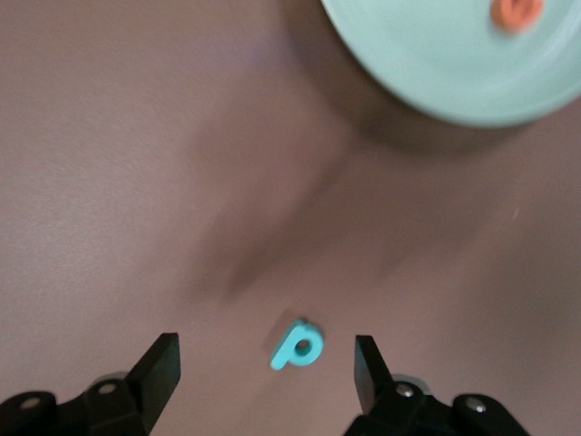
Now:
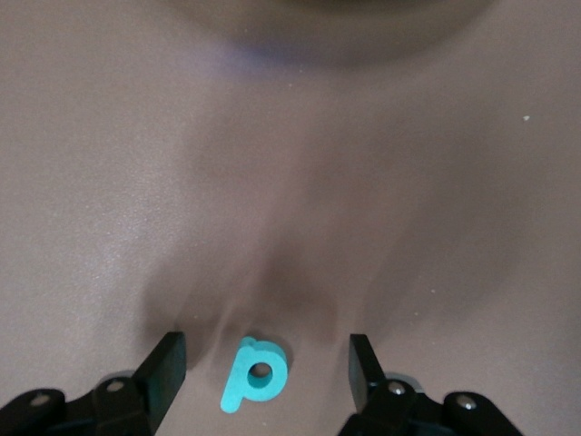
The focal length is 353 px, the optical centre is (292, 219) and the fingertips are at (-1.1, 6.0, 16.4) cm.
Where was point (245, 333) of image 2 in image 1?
[298, 317]
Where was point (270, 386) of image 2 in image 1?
[308, 356]
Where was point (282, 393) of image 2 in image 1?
[317, 361]
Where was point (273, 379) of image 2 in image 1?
[311, 351]
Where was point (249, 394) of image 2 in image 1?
[292, 359]
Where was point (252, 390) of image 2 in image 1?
[295, 356]
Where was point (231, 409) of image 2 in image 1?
[278, 367]
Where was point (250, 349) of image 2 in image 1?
[301, 329]
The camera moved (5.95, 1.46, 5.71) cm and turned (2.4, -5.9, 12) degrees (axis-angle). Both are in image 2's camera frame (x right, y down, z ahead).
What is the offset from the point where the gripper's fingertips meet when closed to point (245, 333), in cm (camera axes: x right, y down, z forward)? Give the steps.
In image 1: (298, 317)
Lens distortion: small
Without the rotation = (298, 317) rotated by (-2.4, 5.9, -12) degrees = (357, 327)
Disparity in x = 357 - 245 = 112 px
Pixels from centre = 357 - 292 = 65 px
Depth = (focal length * move right - pixels from centre * move ahead) / disparity = (353 * 5.95 - 65 * 5.71) / 112 = (2100.35 - 371.15) / 112 = 1729.2 / 112 = 15.4 cm
Right of the camera = (x - centre x) * depth / focal length = (245 - 292) * 15.4 / 353 = -2.1 cm
Down from the camera = (y - centre y) * depth / focal length = (333 - 219) * 15.4 / 353 = 5.0 cm
From the fingertips = (right, down, depth) - fingertips = (-2.1, 5.0, 15.4) - (-1.1, 6.0, 16.4) = (-1.0, -1.0, -1.0) cm
Would the fingertips close on that exact spot? maybe
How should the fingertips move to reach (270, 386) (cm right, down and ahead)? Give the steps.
In image 1: (308, 356)
Lens distortion: small
Without the rotation = (308, 356) rotated by (-2.4, 5.9, -12) degrees = (376, 365)
Disparity in x = 376 - 270 = 106 px
Pixels from centre = 376 - 292 = 84 px
Depth = (focal length * move right - pixels from centre * move ahead) / disparity = (353 * 5.95 - 84 * 5.71) / 106 = (2100.35 - 479.64) / 106 = 1620.71 / 106 = 15.3 cm
Right of the camera = (x - centre x) * depth / focal length = (270 - 292) * 15.3 / 353 = -1.0 cm
Down from the camera = (y - centre y) * depth / focal length = (386 - 219) * 15.3 / 353 = 7.2 cm
From the fingertips = (right, down, depth) - fingertips = (-1.0, 7.2, 15.3) - (-1.1, 6.0, 16.4) = (0.1, 1.2, -1.1) cm
Would the fingertips close on that exact spot? maybe
